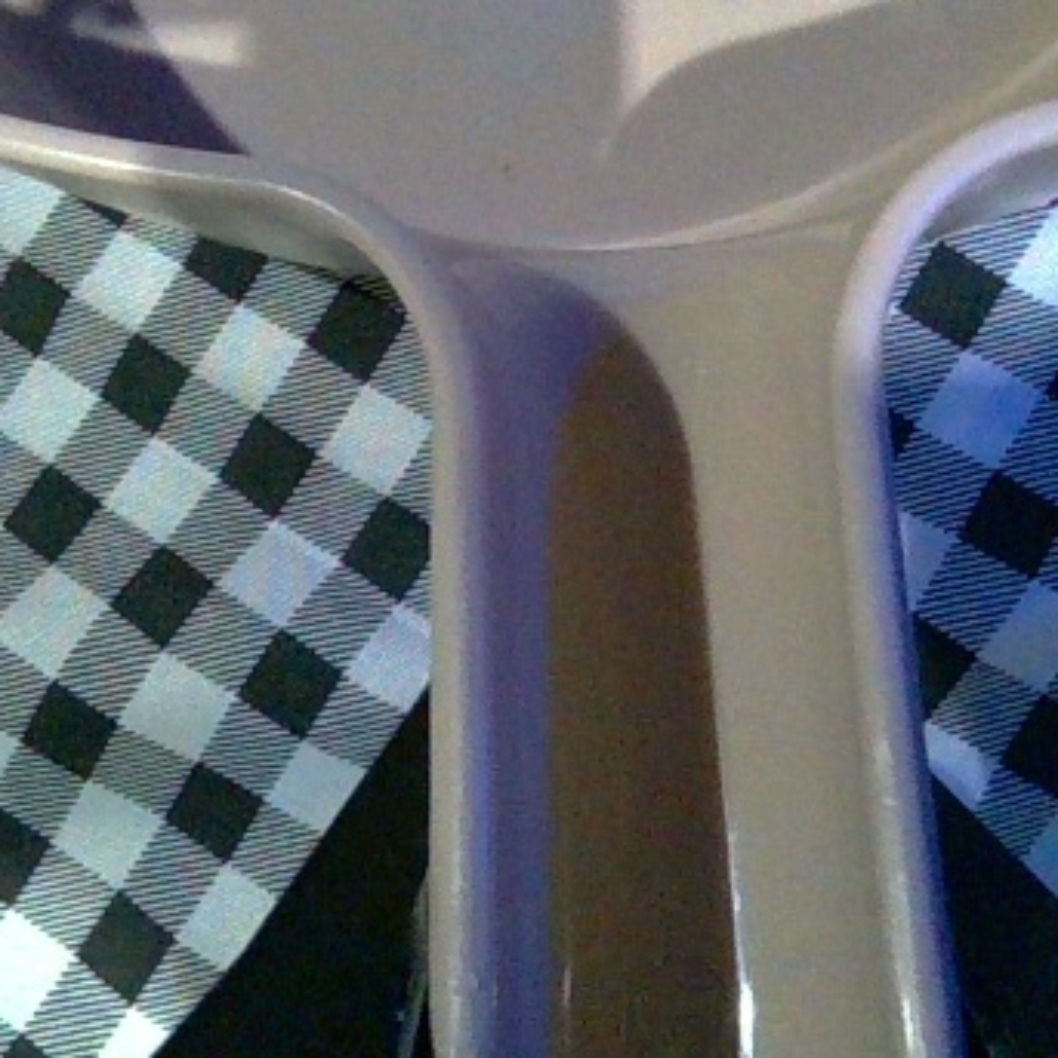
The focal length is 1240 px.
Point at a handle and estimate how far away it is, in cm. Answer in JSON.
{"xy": [781, 920], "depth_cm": 7.5}
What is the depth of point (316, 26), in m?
0.154
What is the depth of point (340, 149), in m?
0.150
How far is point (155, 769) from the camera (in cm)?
15.1
